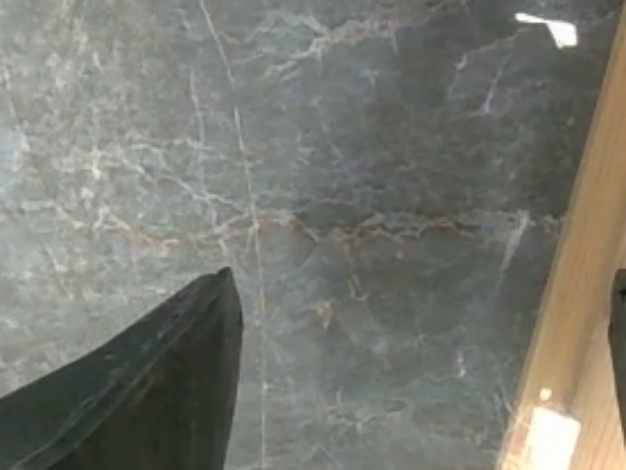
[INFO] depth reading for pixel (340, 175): 170 millimeters
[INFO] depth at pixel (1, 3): 168 millimeters
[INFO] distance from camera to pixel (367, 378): 182 millimeters
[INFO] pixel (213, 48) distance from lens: 165 millimeters
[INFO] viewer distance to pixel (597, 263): 169 millimeters
